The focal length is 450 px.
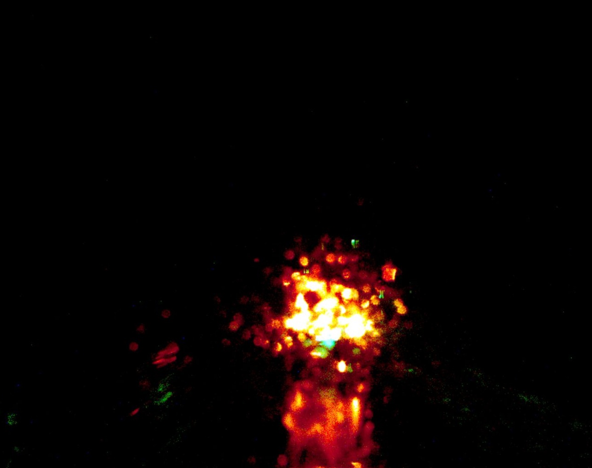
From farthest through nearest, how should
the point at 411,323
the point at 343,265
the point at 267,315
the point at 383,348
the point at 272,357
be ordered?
the point at 343,265, the point at 267,315, the point at 411,323, the point at 383,348, the point at 272,357

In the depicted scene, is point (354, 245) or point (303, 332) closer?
point (303, 332)

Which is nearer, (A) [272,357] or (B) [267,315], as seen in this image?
(A) [272,357]

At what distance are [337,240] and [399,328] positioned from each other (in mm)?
41759

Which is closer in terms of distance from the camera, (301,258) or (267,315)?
(267,315)

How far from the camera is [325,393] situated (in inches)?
398

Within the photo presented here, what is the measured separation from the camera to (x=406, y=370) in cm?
876

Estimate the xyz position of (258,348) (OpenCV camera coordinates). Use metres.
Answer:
(-1.24, 3.64, 14.28)

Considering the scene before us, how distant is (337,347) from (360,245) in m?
51.2

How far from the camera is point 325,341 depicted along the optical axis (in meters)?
10.4

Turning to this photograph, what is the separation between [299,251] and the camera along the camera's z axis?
62889mm

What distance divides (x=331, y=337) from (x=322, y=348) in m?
0.33

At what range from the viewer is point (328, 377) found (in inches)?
402

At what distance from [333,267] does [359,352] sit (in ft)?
167

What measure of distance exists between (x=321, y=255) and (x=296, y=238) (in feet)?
13.9

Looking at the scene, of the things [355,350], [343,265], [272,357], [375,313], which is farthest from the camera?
[343,265]

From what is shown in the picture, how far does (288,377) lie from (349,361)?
7.49 ft

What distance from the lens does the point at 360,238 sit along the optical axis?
61018mm

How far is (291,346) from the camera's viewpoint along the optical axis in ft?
34.4

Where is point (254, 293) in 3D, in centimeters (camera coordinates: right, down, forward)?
(-576, 811, 6227)

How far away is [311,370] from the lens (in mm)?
10075

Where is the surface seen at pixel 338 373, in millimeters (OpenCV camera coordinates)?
(991, 3229, 10202)

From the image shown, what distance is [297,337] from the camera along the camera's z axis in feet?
34.5
